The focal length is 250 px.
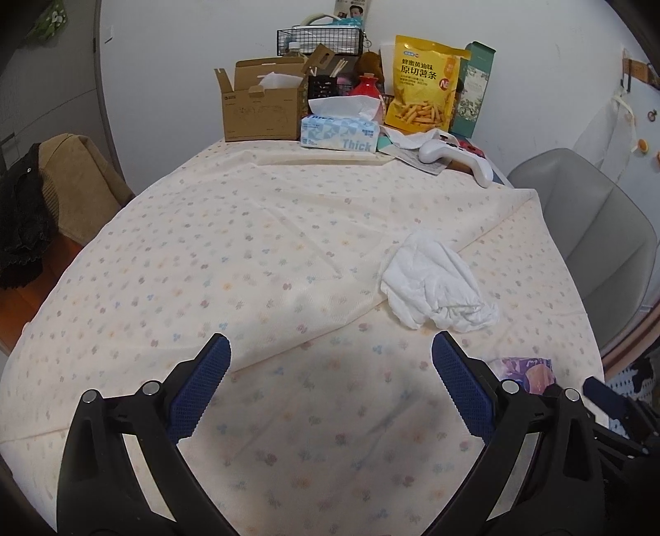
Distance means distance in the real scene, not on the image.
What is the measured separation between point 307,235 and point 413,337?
145 mm

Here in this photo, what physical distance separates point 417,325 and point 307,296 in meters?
0.092

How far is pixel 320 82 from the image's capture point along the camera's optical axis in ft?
1.983

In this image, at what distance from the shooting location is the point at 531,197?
1.288 ft

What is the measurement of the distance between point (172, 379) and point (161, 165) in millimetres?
1465

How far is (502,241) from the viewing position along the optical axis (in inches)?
11.34

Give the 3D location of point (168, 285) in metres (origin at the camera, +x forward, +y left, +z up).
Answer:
(0.204, 0.153, -0.020)

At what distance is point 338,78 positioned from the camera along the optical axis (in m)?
0.620

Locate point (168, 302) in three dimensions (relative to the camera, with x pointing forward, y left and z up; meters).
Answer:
(0.191, 0.144, -0.034)

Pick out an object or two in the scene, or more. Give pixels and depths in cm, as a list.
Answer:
- tissue [432, 285]: 18.2 cm

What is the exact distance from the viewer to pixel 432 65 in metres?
0.476

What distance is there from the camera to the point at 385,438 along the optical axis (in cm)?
13.3

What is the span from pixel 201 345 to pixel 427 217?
279 millimetres

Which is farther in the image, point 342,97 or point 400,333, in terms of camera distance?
point 342,97

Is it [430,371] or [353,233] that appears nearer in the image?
[430,371]

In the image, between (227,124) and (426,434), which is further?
(227,124)

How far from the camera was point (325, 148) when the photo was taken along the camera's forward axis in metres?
0.423

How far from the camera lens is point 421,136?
19.11 inches
